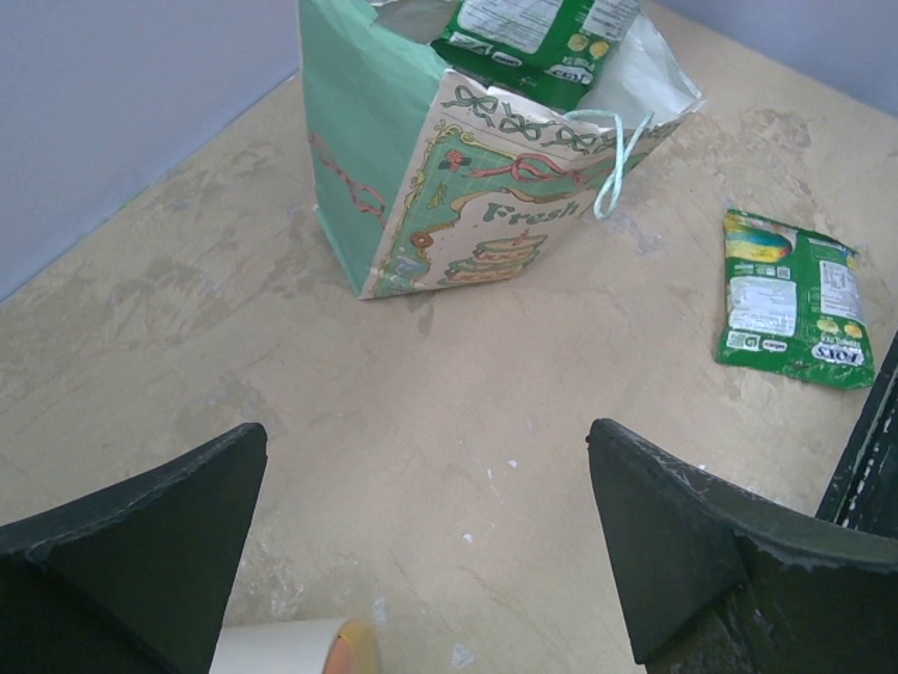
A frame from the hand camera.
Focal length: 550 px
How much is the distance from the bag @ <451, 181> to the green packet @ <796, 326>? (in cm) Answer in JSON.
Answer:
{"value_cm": 35.8}
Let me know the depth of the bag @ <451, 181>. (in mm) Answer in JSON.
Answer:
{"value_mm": 372}
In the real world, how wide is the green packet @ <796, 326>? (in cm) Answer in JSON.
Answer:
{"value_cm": 12.2}
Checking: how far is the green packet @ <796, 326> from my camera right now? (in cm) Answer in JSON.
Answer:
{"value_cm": 50.2}
